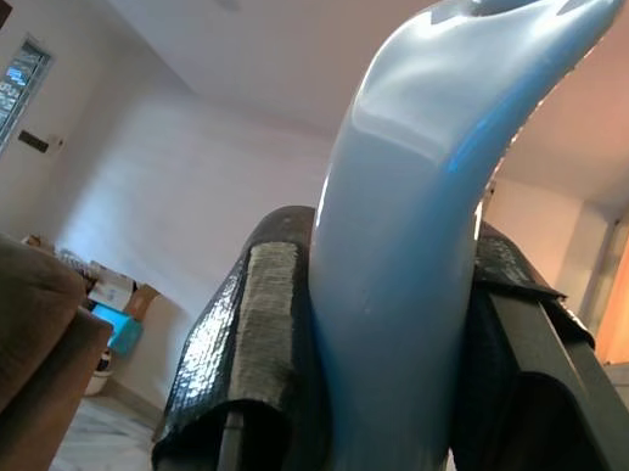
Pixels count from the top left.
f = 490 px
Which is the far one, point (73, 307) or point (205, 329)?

point (73, 307)

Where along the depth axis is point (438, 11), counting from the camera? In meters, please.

0.07

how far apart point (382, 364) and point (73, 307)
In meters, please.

0.97

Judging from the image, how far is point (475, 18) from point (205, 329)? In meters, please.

0.05

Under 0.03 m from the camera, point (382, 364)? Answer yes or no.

No

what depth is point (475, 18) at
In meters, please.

0.07

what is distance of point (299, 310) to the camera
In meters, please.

0.06

